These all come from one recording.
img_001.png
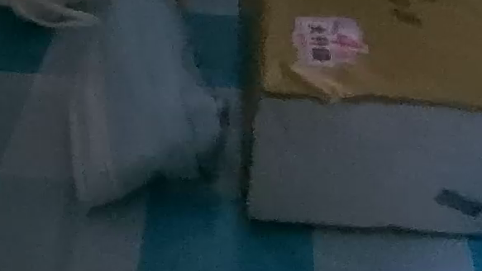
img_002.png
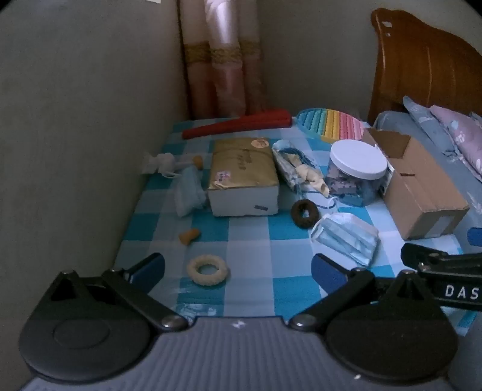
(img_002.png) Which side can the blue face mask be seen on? right
